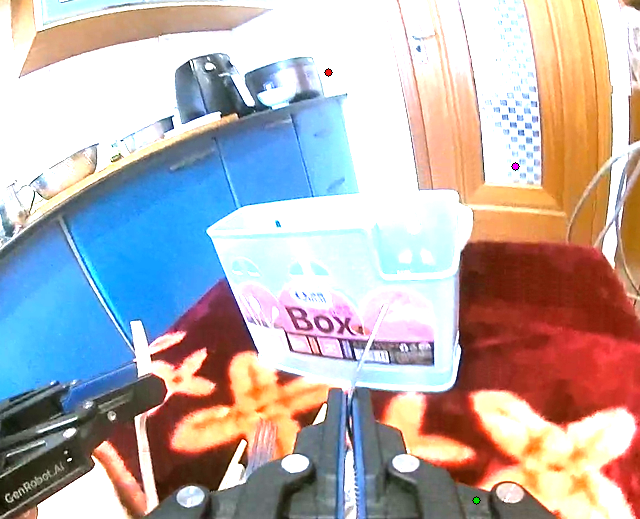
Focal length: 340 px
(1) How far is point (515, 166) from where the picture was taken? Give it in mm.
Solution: 1219 mm
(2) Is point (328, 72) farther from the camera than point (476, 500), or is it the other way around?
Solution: point (328, 72)
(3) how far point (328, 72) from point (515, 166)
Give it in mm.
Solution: 914 mm
